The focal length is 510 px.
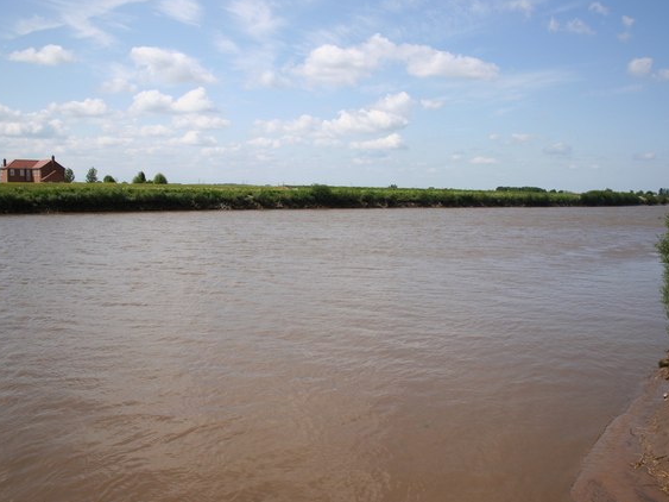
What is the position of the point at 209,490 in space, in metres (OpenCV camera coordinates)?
(-1.13, 2.18, 4.64)

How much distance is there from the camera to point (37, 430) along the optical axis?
5.72 meters

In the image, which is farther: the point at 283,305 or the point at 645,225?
the point at 645,225

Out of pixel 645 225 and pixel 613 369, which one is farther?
pixel 645 225

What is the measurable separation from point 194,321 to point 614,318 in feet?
28.8

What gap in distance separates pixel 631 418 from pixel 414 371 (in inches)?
108

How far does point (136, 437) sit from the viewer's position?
5.57m

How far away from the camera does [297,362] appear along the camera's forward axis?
7.89 meters

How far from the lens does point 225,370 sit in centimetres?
752

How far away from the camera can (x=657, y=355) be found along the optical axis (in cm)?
849

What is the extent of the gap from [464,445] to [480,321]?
515cm

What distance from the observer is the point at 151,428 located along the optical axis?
576cm

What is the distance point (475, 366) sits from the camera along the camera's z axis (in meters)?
7.73

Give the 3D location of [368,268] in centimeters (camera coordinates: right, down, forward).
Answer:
(118, 59, 1745)

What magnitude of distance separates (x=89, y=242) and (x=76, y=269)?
8.32 m

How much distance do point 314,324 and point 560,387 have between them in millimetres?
4624

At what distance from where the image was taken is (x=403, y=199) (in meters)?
73.0

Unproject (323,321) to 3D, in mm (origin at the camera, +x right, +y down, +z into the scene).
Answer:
(-214, 1416, 10227)

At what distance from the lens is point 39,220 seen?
118 feet

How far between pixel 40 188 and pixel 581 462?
5030 centimetres

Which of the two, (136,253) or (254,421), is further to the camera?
(136,253)

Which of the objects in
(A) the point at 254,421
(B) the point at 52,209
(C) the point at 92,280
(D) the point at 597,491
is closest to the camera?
(D) the point at 597,491

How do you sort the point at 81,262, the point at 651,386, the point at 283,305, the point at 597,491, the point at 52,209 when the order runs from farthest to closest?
the point at 52,209 → the point at 81,262 → the point at 283,305 → the point at 651,386 → the point at 597,491
